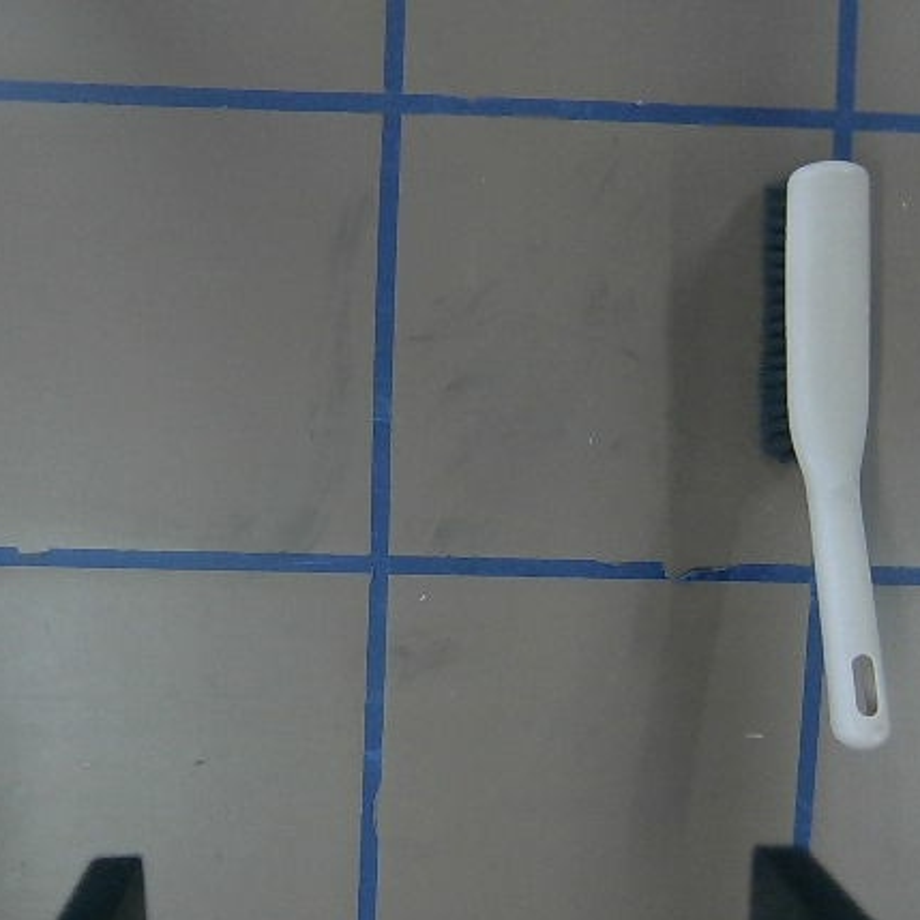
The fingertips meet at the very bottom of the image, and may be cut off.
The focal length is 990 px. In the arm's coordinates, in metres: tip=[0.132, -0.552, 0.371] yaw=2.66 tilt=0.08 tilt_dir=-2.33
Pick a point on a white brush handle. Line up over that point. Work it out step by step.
White brush handle: pixel (828, 191)
Spot straight below the gripper: (379, 613)
Error right in the image: about 0.220 m
Error up in the image: about 0.209 m
Image right, in the arm's axes = (cos(yaw), sin(yaw)) = (cos(2.66), sin(2.66)) = (-0.886, 0.463)
Image up, in the arm's axes = (-sin(yaw), cos(yaw)) = (-0.463, -0.886)
Move = error right * image right + error up * image up = 0.220 * (-0.886, 0.463) + 0.209 * (-0.463, -0.886) = (-0.292, -0.083) m
New position = tip + move = (0.132, -0.552) + (-0.292, -0.083) = (-0.160, -0.635) m
Length of the move = sqrt((-0.292)^2 + (-0.083)^2) = 0.304 m
Lined up to begin with (within 0.02 m)? 0.304 >= 0.02, so no
